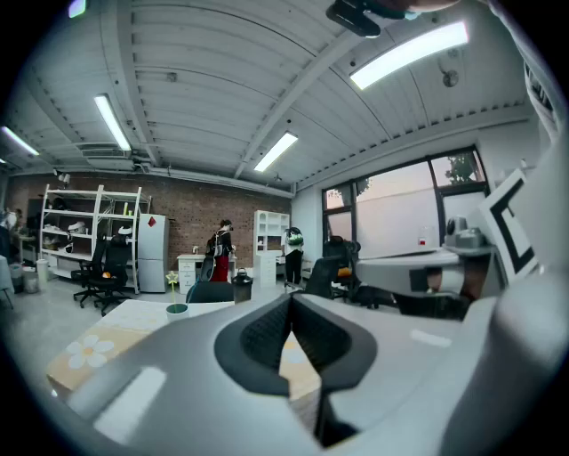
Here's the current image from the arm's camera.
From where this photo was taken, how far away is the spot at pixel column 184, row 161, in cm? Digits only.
250.7

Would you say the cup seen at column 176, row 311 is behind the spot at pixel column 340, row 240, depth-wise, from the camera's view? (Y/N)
N

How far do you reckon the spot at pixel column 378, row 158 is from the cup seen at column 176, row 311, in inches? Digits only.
126.8

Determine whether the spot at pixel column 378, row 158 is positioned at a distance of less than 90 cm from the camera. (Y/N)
N

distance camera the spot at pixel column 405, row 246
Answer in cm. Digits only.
200.7

